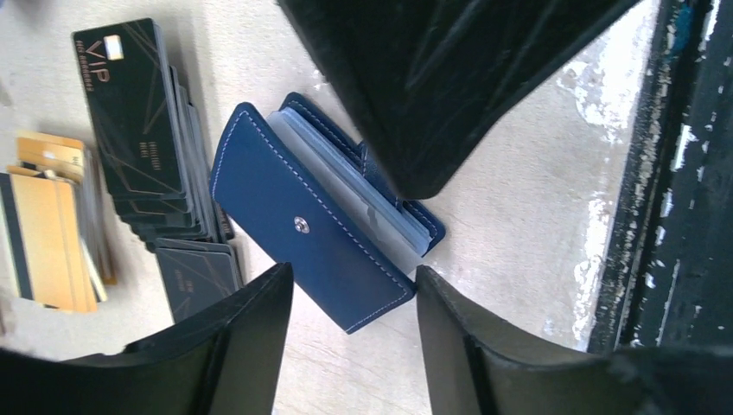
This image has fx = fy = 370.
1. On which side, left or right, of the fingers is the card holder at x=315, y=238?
left
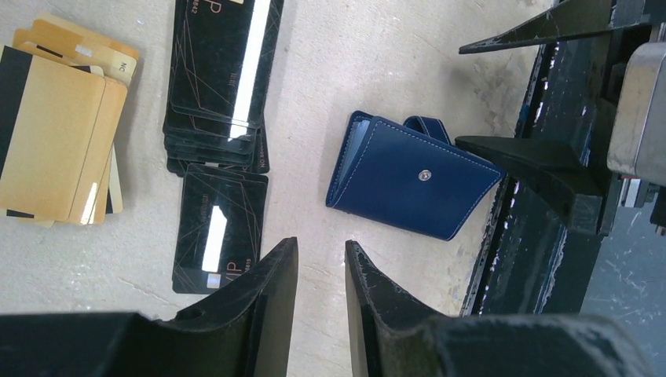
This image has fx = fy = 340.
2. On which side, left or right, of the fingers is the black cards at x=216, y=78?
left
